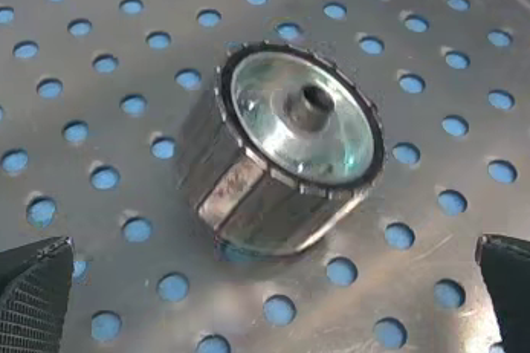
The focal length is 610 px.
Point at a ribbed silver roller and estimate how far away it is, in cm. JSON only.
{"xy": [280, 156], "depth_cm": 10.5}
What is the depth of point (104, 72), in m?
0.16
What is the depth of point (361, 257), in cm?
13.2
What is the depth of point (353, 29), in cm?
16.7
